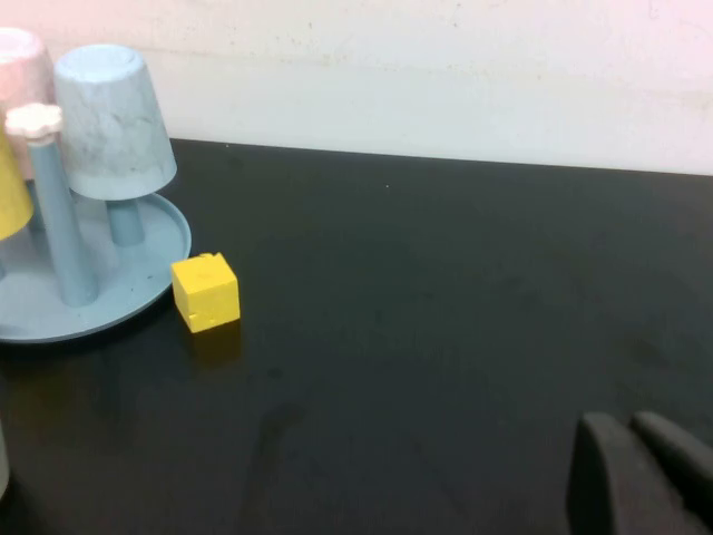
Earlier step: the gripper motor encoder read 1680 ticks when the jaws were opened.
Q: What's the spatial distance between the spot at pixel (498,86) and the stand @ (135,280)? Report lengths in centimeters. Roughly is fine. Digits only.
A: 30
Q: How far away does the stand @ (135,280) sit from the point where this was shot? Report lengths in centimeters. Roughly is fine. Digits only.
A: 41
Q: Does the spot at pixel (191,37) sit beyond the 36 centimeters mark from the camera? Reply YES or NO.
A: YES.
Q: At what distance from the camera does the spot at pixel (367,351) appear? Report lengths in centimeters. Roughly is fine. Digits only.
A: 38
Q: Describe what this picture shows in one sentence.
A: A yellow cube sits on a glossy black surface beside a light blue rack holding upside-down cups, with a pale wall behind and dark gripper fingers at the lower right.
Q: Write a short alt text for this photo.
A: Yellow cube beside a cup rack
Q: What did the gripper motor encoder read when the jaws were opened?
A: 1680 ticks
